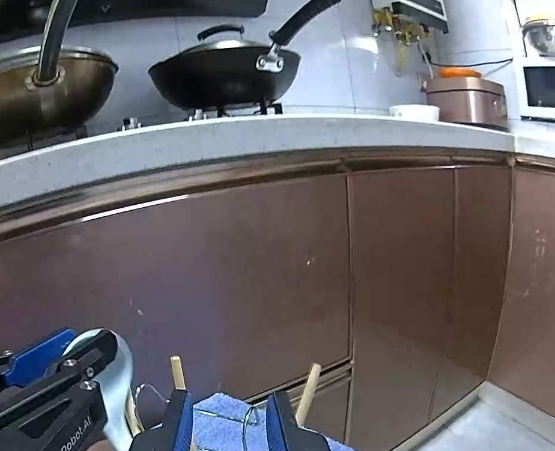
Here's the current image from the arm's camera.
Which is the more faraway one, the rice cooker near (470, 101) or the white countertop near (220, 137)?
the rice cooker
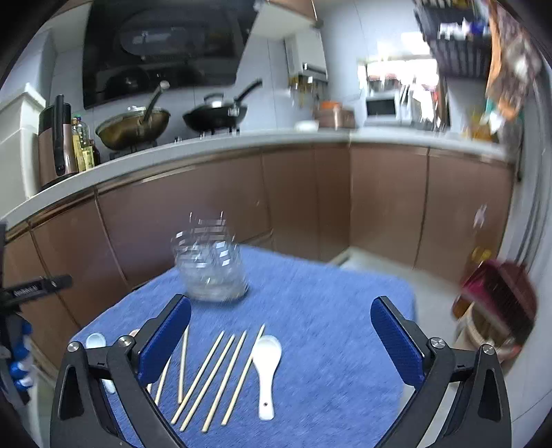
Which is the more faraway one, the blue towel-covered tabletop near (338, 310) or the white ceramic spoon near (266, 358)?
the blue towel-covered tabletop
